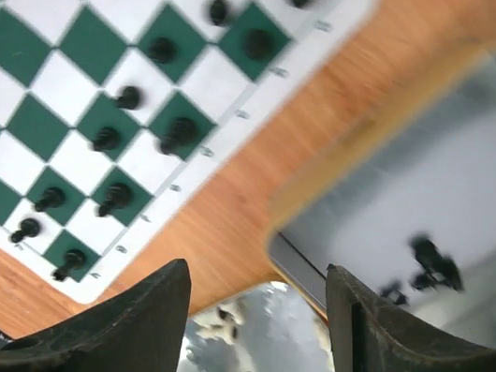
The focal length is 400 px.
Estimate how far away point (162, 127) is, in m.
0.28
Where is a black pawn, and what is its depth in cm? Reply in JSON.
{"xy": [73, 256], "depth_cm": 32.3}
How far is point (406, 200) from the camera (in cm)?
29.1
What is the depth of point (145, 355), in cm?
9.9
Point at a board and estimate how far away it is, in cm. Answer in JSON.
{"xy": [7, 72], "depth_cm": 26.8}
